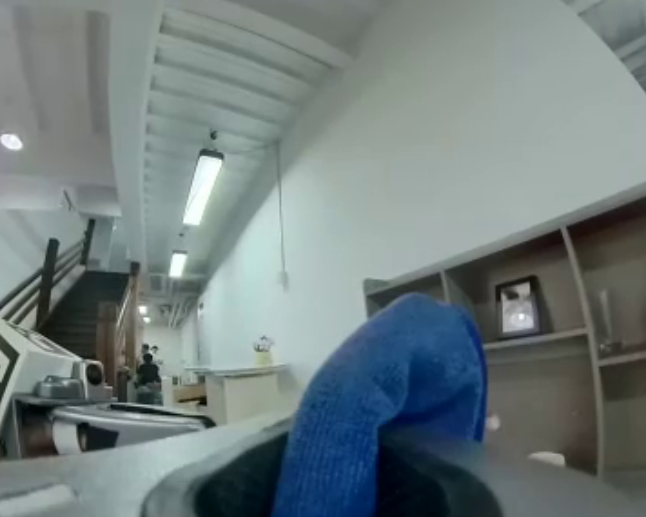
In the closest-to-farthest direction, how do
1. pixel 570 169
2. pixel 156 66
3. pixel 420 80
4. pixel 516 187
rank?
pixel 570 169
pixel 516 187
pixel 420 80
pixel 156 66

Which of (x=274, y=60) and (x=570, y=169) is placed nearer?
(x=570, y=169)

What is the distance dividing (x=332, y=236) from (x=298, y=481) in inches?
55.58

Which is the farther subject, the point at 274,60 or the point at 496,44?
the point at 274,60

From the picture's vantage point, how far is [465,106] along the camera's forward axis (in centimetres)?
84.8

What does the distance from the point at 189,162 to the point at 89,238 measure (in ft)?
11.886

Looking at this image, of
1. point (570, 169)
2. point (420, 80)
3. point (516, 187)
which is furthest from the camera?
point (420, 80)

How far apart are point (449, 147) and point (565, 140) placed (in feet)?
1.302

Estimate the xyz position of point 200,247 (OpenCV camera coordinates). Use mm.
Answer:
(-1949, -189, 4158)

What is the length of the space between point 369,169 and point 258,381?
3.959 feet

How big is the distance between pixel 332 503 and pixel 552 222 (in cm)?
69.1

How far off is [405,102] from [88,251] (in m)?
5.686

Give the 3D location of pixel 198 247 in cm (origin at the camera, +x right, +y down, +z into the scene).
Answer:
(-197.8, -18.9, 415.3)

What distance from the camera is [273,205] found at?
2240 mm

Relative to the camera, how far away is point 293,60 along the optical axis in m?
1.673

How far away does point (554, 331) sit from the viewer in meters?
0.533

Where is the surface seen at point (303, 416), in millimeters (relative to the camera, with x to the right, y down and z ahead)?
(-6, 47, 74)

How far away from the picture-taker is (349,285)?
1295 millimetres

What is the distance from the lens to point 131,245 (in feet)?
10.938

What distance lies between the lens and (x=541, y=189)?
61.9cm

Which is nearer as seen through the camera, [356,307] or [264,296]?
[356,307]

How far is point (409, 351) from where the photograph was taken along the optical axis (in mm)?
91

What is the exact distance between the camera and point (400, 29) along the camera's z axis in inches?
46.25
